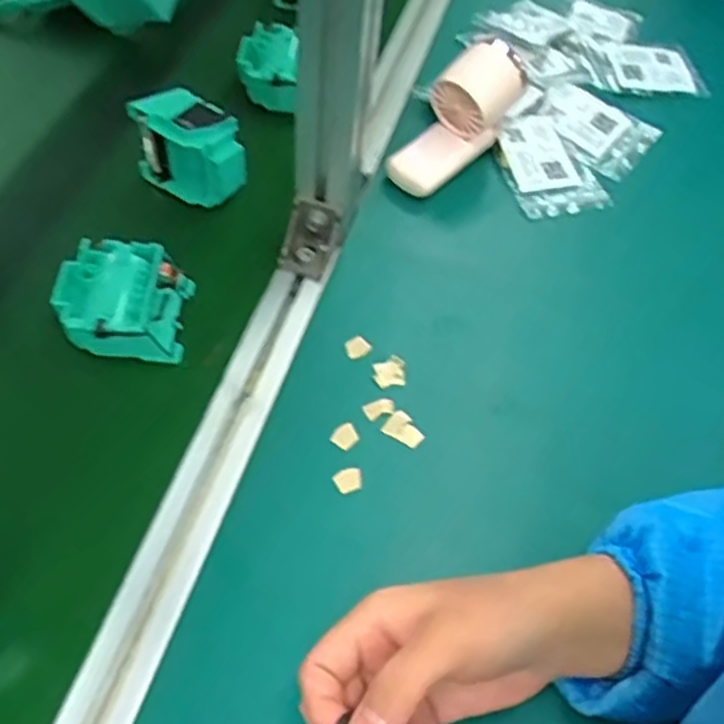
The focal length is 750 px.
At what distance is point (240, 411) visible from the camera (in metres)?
0.49

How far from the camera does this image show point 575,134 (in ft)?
2.08

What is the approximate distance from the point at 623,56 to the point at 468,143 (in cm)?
18.8

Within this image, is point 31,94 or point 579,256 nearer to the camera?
point 579,256

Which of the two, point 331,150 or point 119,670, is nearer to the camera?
point 119,670

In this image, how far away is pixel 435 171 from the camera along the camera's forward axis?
588 millimetres

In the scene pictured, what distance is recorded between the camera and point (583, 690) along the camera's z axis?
39.7 cm

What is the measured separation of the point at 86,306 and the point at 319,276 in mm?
162

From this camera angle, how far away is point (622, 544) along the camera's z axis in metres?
0.40

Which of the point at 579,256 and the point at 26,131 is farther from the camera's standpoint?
the point at 26,131

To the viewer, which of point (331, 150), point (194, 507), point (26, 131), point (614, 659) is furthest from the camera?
point (26, 131)

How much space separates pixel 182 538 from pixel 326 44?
0.30m

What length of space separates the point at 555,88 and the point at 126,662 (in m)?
0.54

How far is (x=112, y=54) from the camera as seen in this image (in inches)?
27.36

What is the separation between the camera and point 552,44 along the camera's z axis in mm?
674

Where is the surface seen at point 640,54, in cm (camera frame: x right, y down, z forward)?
(24.7, -27.3, 66.5)

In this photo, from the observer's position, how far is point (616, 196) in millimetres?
598

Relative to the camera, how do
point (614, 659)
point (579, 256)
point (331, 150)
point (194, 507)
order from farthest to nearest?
point (579, 256) > point (331, 150) > point (194, 507) > point (614, 659)

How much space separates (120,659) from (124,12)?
0.55 meters

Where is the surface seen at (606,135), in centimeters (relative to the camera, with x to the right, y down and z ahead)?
(20.7, -19.2, 63.7)

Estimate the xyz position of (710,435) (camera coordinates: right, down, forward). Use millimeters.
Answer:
(308, 65, 673)

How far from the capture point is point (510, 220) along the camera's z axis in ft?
2.00

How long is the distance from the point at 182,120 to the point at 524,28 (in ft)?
1.06
